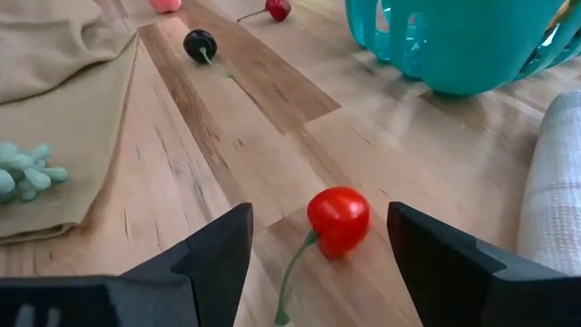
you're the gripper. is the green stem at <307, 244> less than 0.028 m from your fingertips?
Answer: Yes.
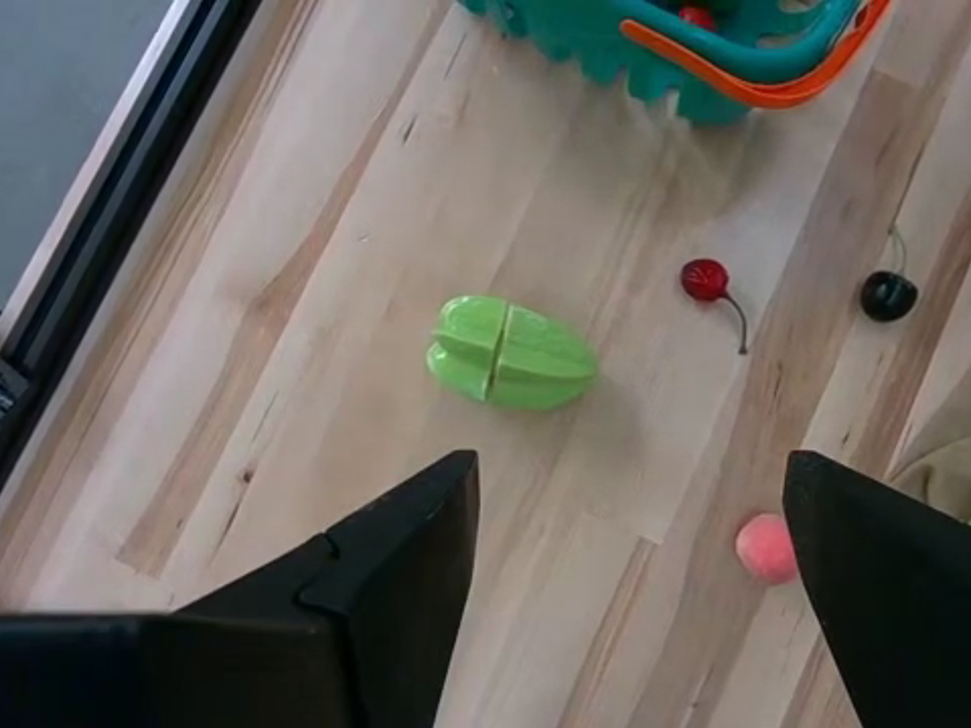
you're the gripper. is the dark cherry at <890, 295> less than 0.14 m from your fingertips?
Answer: No.
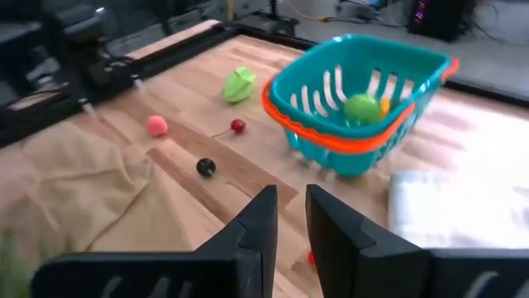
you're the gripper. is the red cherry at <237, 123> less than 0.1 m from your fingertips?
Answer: No.
